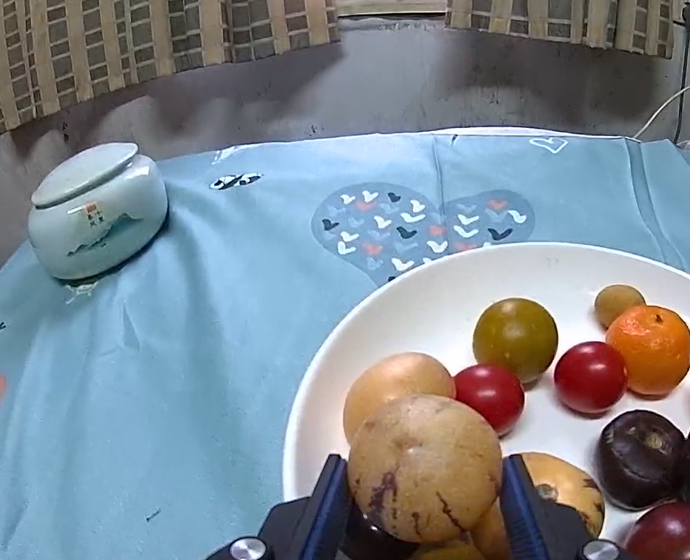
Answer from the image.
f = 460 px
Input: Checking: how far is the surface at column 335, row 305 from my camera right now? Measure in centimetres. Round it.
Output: About 27 cm
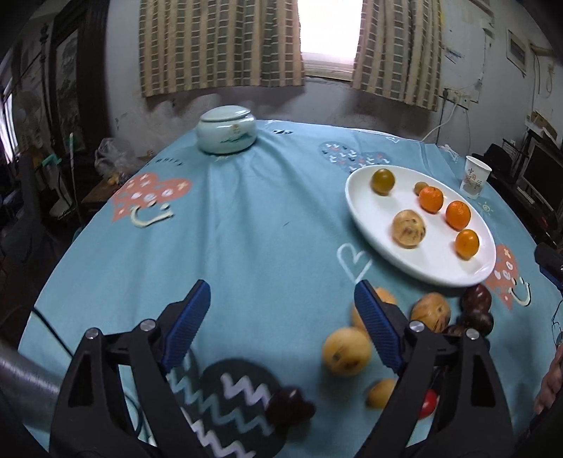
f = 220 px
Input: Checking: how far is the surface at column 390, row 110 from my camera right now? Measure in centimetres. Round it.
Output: About 90 cm
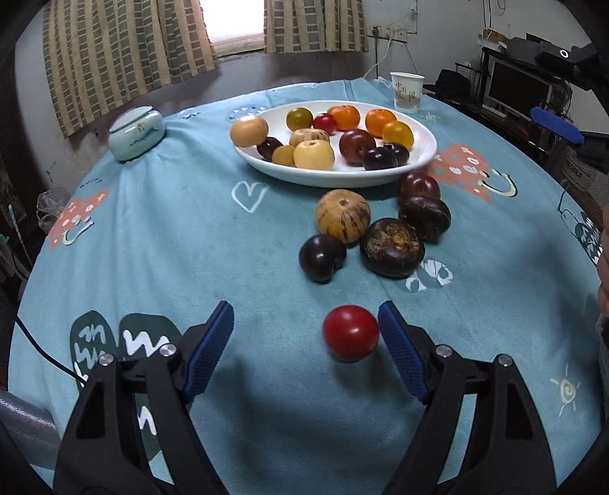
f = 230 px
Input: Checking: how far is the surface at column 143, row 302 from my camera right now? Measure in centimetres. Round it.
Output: About 15 cm
